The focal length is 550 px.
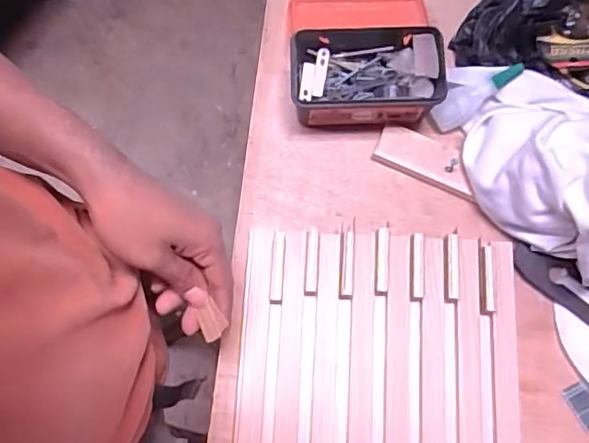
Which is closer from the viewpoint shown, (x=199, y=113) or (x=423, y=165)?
(x=423, y=165)

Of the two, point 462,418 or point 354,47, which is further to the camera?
point 354,47

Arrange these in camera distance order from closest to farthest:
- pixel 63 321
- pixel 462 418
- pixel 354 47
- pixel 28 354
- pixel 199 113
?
pixel 28 354, pixel 63 321, pixel 462 418, pixel 354 47, pixel 199 113

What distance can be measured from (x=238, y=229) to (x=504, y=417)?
0.30 meters

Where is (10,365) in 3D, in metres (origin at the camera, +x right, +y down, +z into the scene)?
(-0.137, 0.070, 0.257)

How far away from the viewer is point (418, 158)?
0.57 meters

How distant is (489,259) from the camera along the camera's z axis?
20.39 inches

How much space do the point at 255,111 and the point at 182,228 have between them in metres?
0.24

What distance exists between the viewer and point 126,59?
62.63 inches

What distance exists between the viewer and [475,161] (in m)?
0.55

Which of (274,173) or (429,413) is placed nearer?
(429,413)

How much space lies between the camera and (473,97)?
0.57 metres

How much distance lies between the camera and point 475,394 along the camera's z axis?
19.70 inches

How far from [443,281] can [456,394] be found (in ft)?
0.34

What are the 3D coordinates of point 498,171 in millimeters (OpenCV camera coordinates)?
(187, -45, 521)

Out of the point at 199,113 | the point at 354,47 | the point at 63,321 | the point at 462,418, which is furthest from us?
the point at 199,113

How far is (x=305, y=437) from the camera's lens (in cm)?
49.5

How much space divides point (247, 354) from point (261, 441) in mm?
79

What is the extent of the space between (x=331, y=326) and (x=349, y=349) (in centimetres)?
2.7

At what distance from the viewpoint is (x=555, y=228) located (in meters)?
0.52

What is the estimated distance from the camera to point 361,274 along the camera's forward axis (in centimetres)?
51.8

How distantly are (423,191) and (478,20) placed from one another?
190 millimetres

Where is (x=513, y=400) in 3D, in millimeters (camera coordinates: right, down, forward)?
(198, 163, 502)
